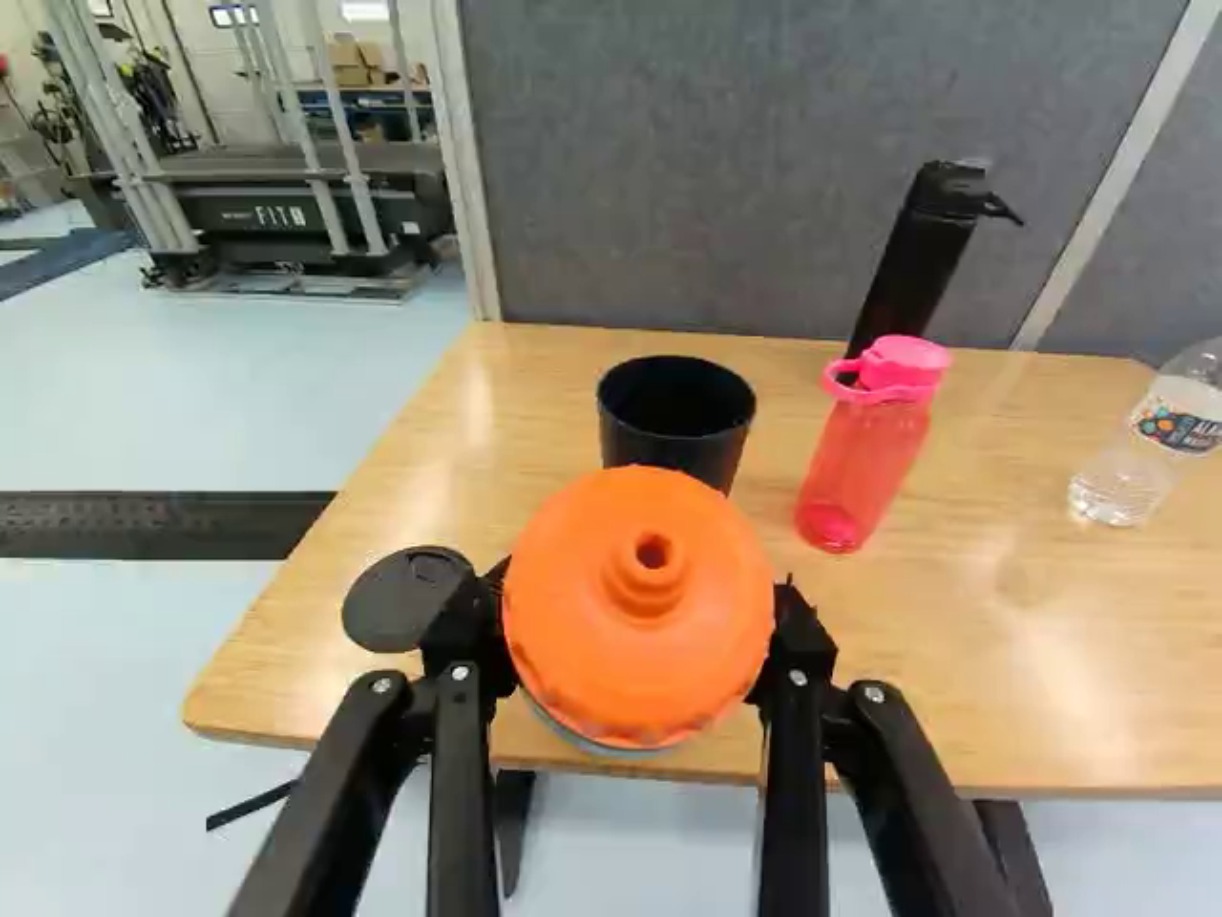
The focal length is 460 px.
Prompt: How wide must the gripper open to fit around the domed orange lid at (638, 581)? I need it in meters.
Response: 0.068 m.

